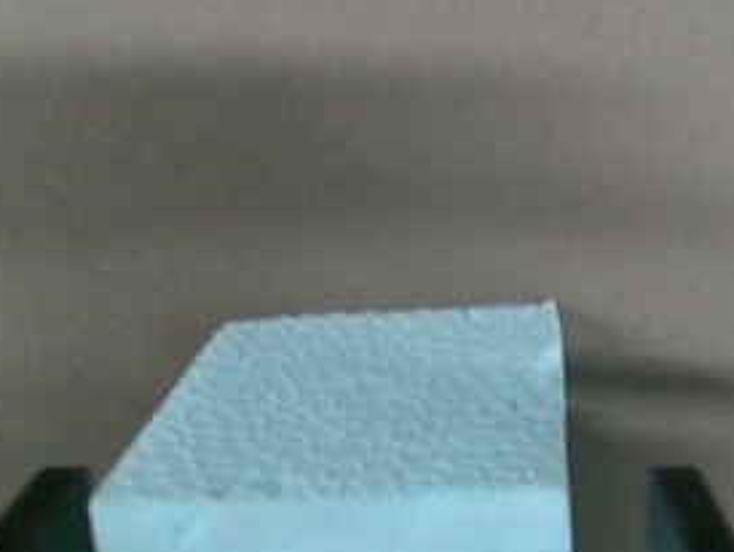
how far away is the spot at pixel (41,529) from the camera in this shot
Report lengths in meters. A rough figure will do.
It's roughly 0.14 meters from the lens.
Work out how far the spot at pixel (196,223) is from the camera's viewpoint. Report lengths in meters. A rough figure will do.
The depth is 0.18 meters.
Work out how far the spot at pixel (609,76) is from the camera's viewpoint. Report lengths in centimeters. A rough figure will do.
16 centimeters or so.
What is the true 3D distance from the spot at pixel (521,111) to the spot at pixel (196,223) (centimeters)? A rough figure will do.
Somewhere around 6 centimeters.
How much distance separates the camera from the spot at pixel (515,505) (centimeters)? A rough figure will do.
It's 12 centimeters away.
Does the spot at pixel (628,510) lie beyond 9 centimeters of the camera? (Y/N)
Y.
